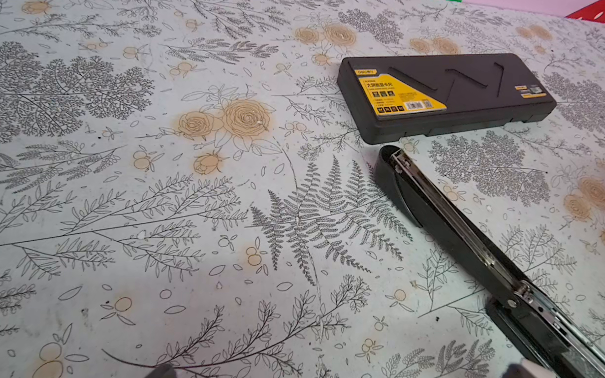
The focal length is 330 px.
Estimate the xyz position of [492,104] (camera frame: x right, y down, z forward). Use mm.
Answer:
(202, -83, 328)

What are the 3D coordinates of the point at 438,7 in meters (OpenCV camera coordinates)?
(0.204, -0.252, 0.472)

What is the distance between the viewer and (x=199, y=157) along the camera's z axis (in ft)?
0.892

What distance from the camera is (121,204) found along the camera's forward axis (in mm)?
243

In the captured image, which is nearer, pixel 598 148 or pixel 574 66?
pixel 598 148

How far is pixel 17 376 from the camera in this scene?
187 mm

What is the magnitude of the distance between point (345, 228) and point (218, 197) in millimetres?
98

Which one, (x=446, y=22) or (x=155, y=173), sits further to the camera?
(x=446, y=22)

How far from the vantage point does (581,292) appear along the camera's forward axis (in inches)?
9.98

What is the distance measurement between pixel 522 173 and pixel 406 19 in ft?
0.815

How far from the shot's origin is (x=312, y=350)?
20.7 centimetres

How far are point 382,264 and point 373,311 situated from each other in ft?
0.113

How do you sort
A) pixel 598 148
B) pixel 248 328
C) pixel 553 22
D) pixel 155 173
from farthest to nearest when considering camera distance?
pixel 553 22
pixel 598 148
pixel 155 173
pixel 248 328

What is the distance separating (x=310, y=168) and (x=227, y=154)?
6.8 centimetres

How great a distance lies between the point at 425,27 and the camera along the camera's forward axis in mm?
436

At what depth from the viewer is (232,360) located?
0.658 ft

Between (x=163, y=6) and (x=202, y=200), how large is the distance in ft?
0.745

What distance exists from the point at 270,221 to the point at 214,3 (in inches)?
10.33

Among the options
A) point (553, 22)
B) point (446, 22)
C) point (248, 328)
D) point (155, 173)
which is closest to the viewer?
point (248, 328)

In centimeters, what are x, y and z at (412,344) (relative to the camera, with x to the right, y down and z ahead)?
(7.5, 9.9, 21.6)

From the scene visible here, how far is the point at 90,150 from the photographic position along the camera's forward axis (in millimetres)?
262

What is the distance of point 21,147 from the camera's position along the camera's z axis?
0.841ft
